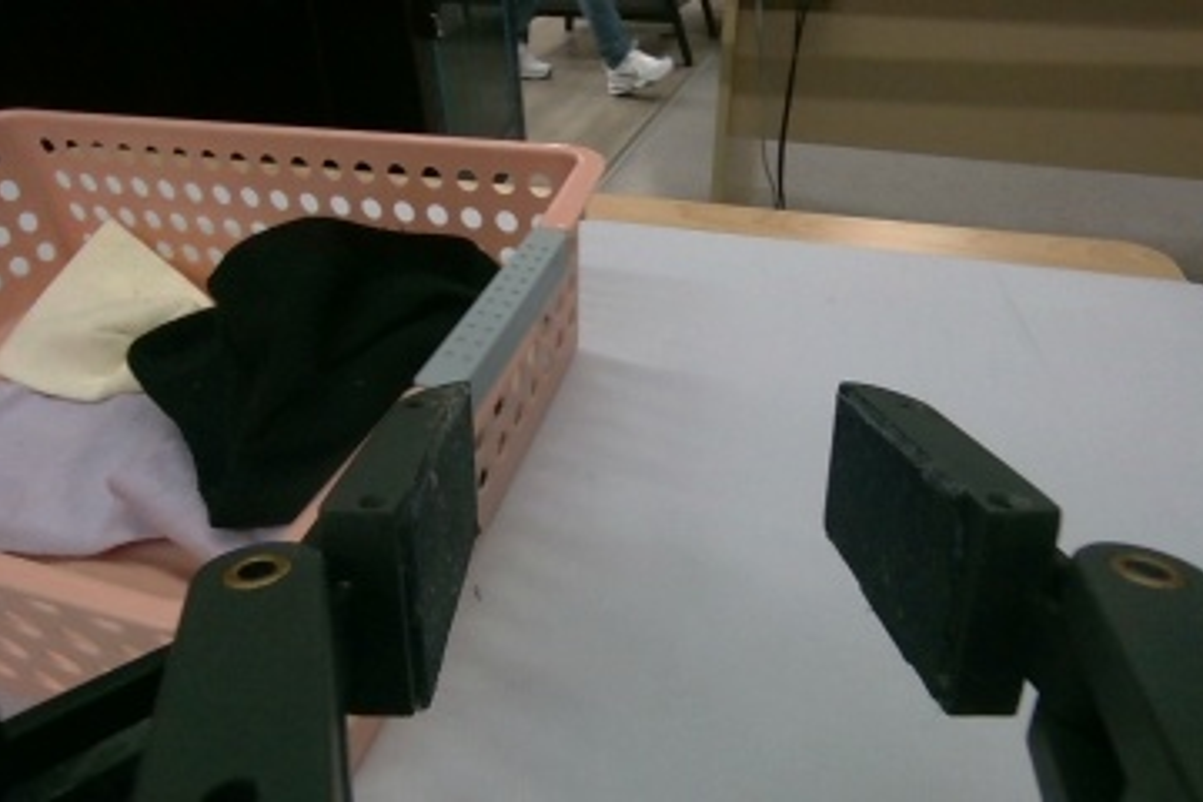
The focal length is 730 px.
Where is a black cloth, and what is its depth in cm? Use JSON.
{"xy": [275, 372], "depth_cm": 23.2}
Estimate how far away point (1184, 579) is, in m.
0.07
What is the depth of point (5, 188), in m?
0.33
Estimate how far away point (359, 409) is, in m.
0.23
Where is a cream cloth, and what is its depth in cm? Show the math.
Pixel: (118, 292)
Endpoints: (47, 394), (158, 260)
Apparent size = √((158 − 47)² + (394 − 260)²) = 174 px
Actual size ≈ 7.4 cm
Depth = focal length × actual size ÷ apparent size = 730 × 7.4 ÷ 174 = 31.0 cm
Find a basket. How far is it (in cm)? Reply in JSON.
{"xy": [11, 182], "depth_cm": 32.7}
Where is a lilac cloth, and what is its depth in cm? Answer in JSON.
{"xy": [38, 476], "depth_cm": 24.5}
